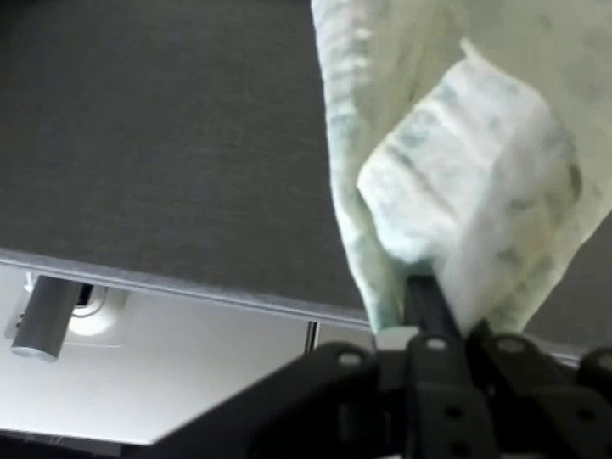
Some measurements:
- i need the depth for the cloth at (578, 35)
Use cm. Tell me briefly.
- About 19.5 cm from the camera.
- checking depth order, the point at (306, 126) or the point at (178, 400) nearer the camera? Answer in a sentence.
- The point at (306, 126) is closer.
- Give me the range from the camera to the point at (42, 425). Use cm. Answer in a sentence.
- The depth is 97.8 cm.
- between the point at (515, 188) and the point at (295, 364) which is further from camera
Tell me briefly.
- The point at (515, 188), by depth.
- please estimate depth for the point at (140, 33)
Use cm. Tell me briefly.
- Maybe 70.4 cm.
